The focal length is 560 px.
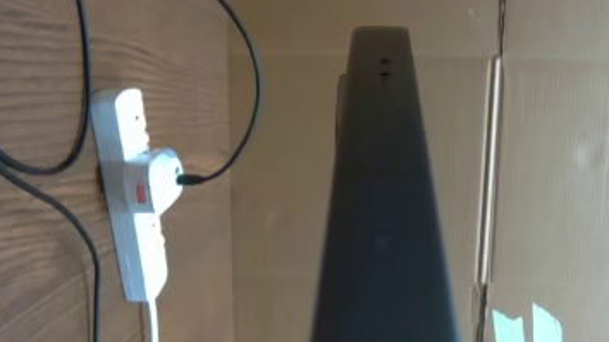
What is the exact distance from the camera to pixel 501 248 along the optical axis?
3.074 ft

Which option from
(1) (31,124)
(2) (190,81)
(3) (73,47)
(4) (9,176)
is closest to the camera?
(4) (9,176)

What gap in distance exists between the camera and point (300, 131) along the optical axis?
95.4 cm

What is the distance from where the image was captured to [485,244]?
3.082 ft

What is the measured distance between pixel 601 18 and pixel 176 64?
2.179 feet

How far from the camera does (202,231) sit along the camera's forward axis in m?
0.800

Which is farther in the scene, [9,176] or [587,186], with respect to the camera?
[587,186]

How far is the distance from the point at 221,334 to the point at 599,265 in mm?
653

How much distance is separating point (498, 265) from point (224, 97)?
21.31 inches

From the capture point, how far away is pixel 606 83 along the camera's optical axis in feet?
2.922

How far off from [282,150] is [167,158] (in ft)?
1.459

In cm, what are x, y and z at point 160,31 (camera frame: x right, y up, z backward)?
(-16.0, 15.5, -65.7)

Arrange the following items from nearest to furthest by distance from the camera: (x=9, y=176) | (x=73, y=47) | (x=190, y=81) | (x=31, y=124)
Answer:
(x=9, y=176) → (x=31, y=124) → (x=73, y=47) → (x=190, y=81)

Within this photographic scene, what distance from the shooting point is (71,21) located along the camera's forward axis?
0.468 m

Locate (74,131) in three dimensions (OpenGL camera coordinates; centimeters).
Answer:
(-18.4, 3.1, -46.8)

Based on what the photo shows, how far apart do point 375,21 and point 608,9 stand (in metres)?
0.371

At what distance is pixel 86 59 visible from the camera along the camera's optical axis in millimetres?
487

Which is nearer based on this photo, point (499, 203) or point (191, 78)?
point (191, 78)

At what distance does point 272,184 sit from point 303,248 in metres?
0.123

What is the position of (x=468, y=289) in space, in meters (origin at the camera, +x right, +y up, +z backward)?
(0.289, -0.208, -0.951)

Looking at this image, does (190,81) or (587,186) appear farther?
(587,186)

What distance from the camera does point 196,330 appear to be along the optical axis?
77.8 centimetres

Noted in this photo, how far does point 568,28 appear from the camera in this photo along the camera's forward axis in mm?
890
